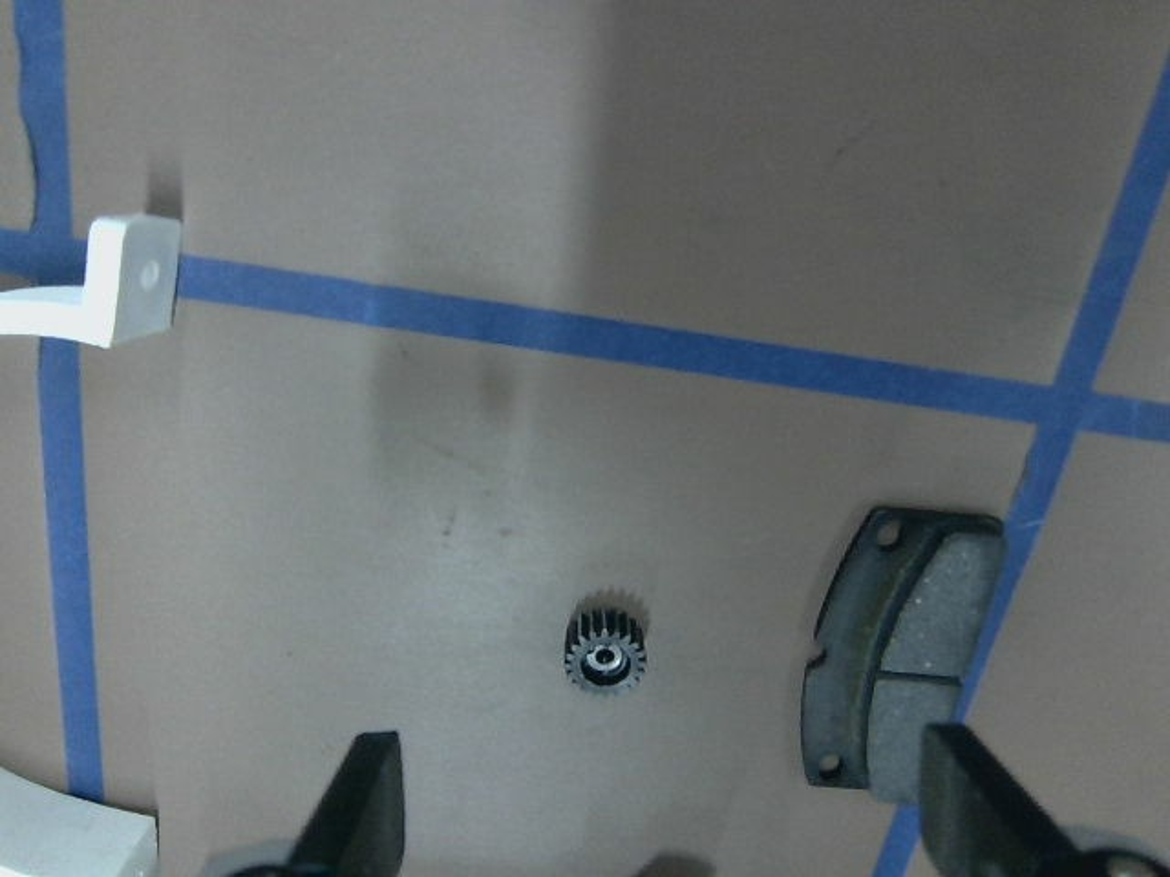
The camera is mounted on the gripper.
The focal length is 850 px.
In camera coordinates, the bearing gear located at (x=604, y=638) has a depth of 21.9 cm.
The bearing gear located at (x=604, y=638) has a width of 2.1 cm.
